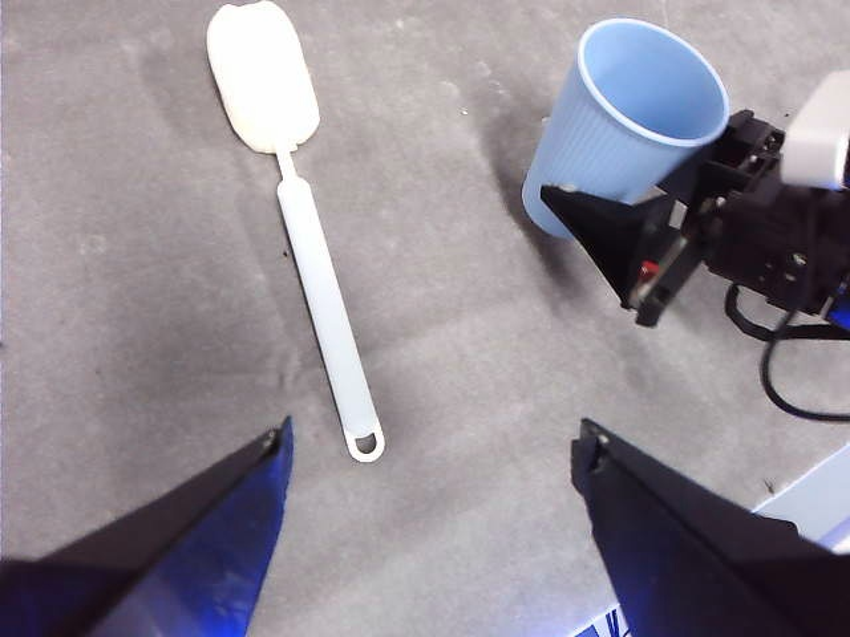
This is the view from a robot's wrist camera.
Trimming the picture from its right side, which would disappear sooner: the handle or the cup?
the cup
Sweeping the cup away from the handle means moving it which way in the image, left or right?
right
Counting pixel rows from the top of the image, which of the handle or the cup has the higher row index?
the handle
